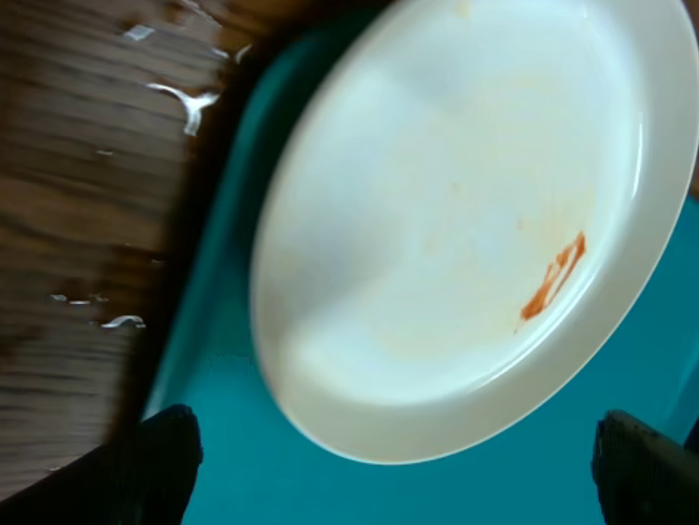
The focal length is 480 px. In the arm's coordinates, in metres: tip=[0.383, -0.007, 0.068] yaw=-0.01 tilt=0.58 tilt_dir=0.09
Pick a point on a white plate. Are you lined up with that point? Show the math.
White plate: pixel (491, 146)
Going straight down, the gripper lands at: (284, 308)
Offset right in the picture ≈ 0.078 m
Offset up in the picture ≈ 0.041 m
Picture right, in the arm's axes = (cos(yaw), sin(yaw)) = (cos(-0.01), sin(-0.01)) = (1.000, -0.010)
Picture up, in the arm's axes = (-sin(yaw), cos(yaw)) = (0.010, 1.000)
Move = offset right × picture right + offset up × picture up = 0.078 × (1.000, -0.010) + 0.041 × (0.010, 1.000) = (0.078, 0.040) m
Target = tip + move = (0.383, -0.007) + (0.078, 0.040) = (0.461, 0.033) m
Length of the move = √(0.078² + 0.040²) = 0.088 m
Lined up (within 0.02 m)? 0.088 ≥ 0.02, so no
